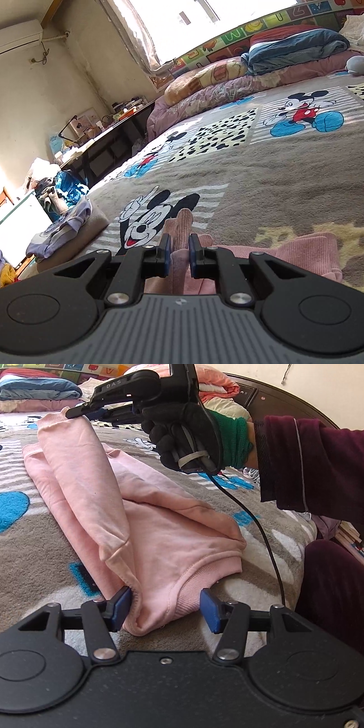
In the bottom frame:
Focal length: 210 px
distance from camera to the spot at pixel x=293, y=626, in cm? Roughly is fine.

Looks like 8 cm.

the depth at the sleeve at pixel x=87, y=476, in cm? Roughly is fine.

Somewhere near 18 cm.

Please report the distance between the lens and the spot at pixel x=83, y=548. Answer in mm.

Around 155 mm.

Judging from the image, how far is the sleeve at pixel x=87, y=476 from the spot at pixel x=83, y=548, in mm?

Straight line: 77 mm.

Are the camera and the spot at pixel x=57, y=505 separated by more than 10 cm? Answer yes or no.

yes

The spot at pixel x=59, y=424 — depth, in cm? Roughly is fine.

I'd say 22 cm.

